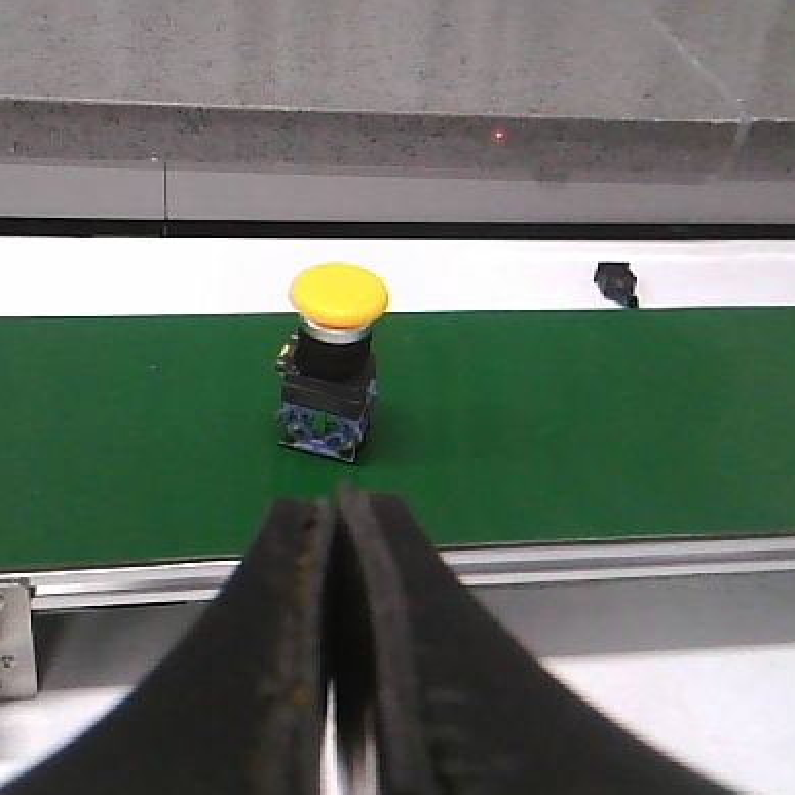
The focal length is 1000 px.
1. How broad is the yellow button at (x=337, y=294)? Spell it out.
four centimetres
